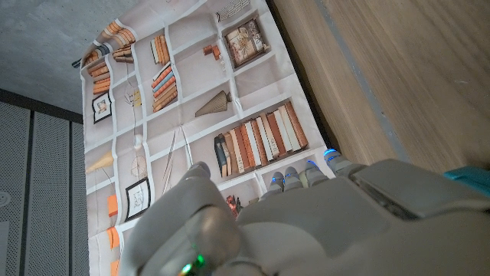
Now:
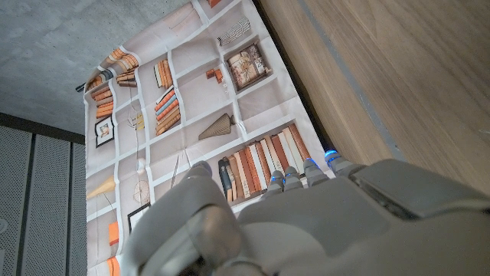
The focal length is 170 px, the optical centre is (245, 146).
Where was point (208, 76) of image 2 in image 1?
[206, 52]
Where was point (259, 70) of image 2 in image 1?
[258, 47]
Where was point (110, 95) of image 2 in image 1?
[107, 71]
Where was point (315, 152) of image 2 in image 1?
[309, 129]
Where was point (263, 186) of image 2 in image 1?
[257, 162]
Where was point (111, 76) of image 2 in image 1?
[107, 51]
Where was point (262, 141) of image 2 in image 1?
[258, 119]
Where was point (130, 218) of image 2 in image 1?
[128, 191]
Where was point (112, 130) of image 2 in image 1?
[110, 106]
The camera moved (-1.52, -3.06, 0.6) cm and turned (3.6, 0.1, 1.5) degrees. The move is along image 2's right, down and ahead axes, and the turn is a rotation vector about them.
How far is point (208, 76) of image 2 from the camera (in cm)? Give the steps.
Same point in image 1: (206, 52)
Lens distortion: small, but non-square pixels can throw off triangulation
Depth ≈ 62.6 cm
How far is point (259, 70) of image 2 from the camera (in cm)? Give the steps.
Same point in image 1: (258, 47)
Lens distortion: small, but non-square pixels can throw off triangulation
Depth ≈ 57.1 cm
